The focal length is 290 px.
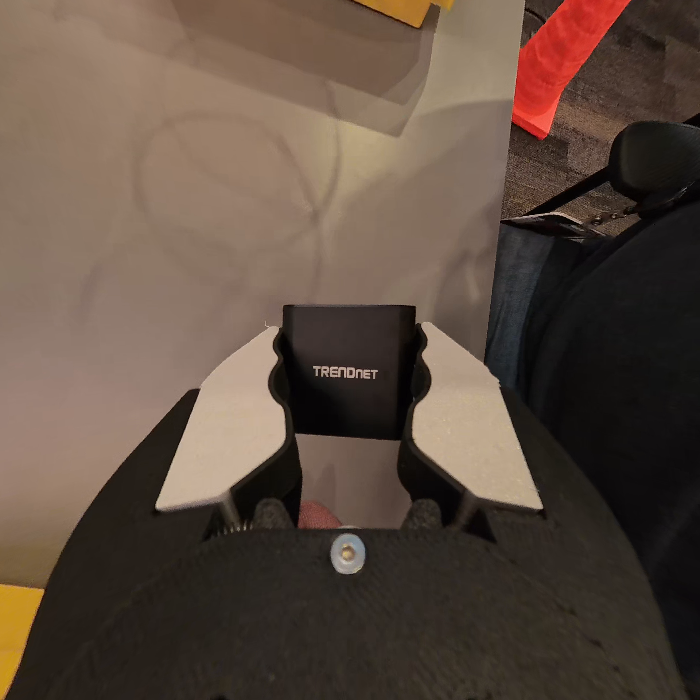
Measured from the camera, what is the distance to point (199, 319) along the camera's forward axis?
23.4 cm

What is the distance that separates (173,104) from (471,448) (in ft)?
1.099

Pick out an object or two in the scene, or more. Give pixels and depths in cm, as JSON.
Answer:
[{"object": "grey table", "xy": [151, 227], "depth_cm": 23.2}, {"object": "black chair", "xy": [651, 159], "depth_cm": 25.9}, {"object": "orange cone", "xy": [556, 60], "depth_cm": 99.4}, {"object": "small black switch", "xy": [346, 373], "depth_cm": 11.2}]

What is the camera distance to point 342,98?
27.5 centimetres

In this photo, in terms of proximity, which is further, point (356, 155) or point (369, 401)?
point (356, 155)

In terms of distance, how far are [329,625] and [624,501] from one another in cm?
26.1

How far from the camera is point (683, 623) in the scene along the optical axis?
0.200m

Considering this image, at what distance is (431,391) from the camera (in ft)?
0.287

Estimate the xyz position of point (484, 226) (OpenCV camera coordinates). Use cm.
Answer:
(13.5, -12.4, 29.3)

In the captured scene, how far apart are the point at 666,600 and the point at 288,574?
0.987ft

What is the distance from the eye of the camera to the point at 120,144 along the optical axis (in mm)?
232

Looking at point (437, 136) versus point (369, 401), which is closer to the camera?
point (369, 401)

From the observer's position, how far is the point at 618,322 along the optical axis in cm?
22.0

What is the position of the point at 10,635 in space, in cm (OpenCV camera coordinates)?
(-19.6, 16.5, 17.0)

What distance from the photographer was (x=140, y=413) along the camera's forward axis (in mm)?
220

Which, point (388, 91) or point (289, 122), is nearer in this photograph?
point (289, 122)

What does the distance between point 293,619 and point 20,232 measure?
314 mm

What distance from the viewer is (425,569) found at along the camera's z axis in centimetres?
4.7
